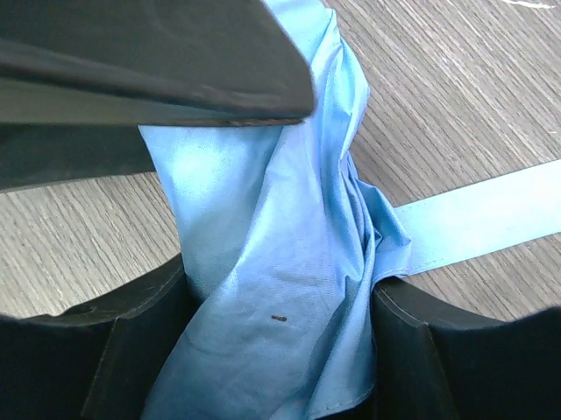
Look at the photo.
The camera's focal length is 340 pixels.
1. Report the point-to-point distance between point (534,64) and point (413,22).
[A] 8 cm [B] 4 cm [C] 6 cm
C
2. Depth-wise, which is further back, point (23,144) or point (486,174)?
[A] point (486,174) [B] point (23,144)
A
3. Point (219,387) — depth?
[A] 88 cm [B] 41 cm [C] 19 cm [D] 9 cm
D
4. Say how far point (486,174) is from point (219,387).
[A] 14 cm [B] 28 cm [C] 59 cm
A
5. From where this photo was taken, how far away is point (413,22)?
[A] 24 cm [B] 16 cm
B
